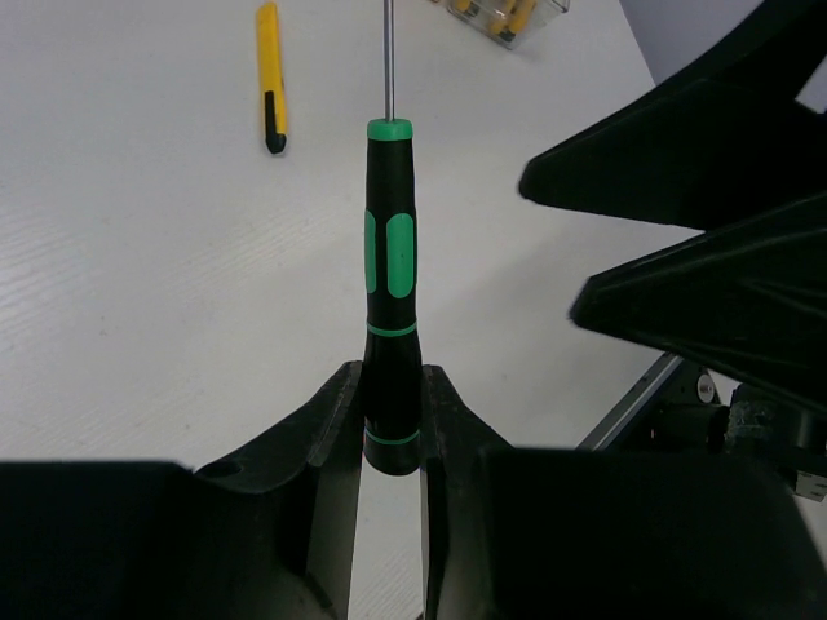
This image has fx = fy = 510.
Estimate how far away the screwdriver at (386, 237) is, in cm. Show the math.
Actual span ≈ 1.2 cm
Edges: (365, 237), (416, 237)
Apparent span = 416 - 365 = 51 px
Depth = focal length × actual span / apparent span = 510 × 1.2 / 51 = 12.0 cm
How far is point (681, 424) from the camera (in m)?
0.44
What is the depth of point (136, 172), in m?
0.28
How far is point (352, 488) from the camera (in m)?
0.11
